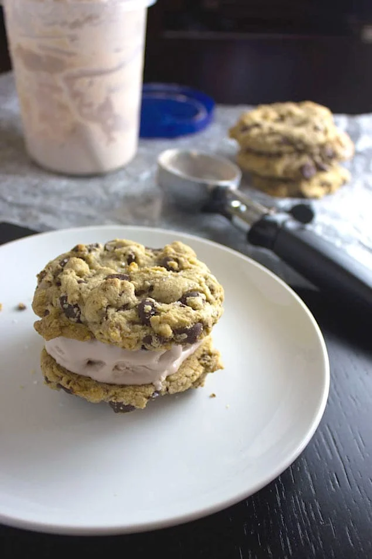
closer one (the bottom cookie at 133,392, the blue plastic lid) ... the bottom cookie
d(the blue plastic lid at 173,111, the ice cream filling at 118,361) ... 0.450 m
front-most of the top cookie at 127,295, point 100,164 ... the top cookie at 127,295
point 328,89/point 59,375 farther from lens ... point 328,89
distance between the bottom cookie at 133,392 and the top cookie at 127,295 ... 0.043 m
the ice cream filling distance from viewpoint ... 0.330 m
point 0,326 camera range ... 0.374 m
